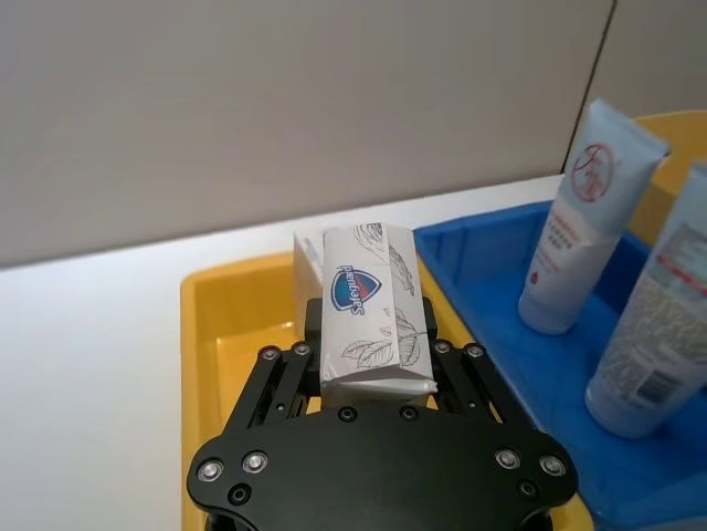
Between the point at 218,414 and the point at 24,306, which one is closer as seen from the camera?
the point at 218,414

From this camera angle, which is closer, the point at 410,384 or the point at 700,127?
the point at 410,384

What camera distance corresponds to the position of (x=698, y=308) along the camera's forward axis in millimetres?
228

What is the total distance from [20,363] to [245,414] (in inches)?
12.94

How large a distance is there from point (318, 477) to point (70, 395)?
31.7cm

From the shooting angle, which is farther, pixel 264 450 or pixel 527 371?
pixel 527 371

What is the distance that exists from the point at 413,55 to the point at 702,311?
34.3cm

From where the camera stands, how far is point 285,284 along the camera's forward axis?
36.5 centimetres

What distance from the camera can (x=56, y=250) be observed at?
0.43m

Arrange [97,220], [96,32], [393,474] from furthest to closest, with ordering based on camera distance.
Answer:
[97,220] → [96,32] → [393,474]

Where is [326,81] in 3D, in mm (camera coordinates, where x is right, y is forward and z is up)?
(-26, 422, 180)

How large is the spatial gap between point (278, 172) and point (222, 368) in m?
0.22

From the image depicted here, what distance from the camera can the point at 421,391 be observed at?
143mm

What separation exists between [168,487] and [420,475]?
9.61 inches

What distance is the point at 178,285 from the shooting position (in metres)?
0.43

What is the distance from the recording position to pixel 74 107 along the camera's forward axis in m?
0.35

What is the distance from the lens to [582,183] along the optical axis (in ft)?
0.98

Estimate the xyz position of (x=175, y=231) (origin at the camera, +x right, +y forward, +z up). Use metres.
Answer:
(-0.190, 0.463, 0.037)

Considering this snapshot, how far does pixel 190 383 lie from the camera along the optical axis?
0.27 m

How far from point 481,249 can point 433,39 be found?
0.724 feet

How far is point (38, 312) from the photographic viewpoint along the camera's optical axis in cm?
39.3

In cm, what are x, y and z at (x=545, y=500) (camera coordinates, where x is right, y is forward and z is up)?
(4.4, 9.9, -5.4)

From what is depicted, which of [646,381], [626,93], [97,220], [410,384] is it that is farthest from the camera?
[626,93]
